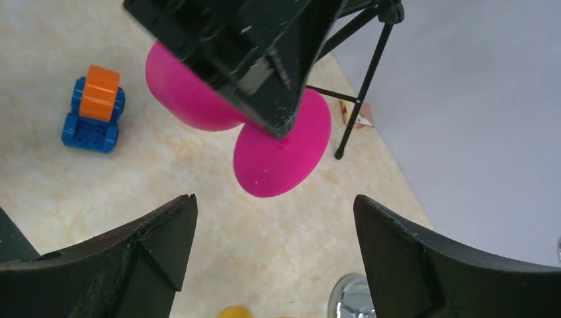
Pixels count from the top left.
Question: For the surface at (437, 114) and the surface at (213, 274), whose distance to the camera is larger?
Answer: The surface at (437, 114).

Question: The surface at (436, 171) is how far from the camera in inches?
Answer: 28.9 inches.

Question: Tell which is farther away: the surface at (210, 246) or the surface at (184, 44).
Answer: The surface at (210, 246).

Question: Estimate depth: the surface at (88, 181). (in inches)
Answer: 14.0 inches.

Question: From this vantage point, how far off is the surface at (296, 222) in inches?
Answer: 20.9 inches.

